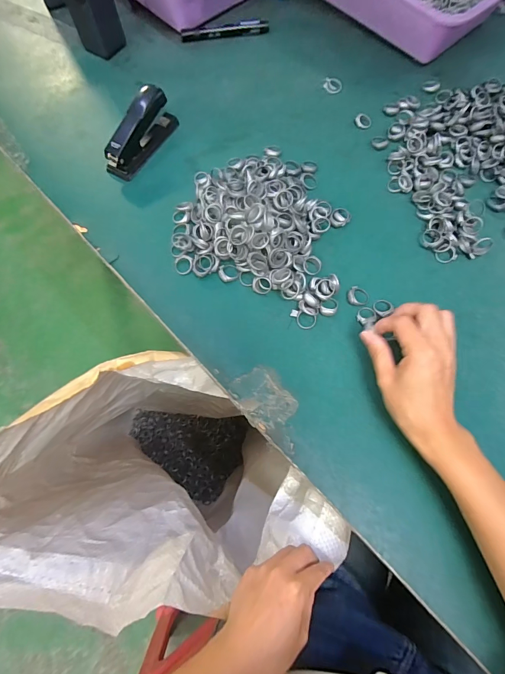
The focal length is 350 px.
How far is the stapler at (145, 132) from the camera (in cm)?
47.2
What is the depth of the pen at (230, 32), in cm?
58.1
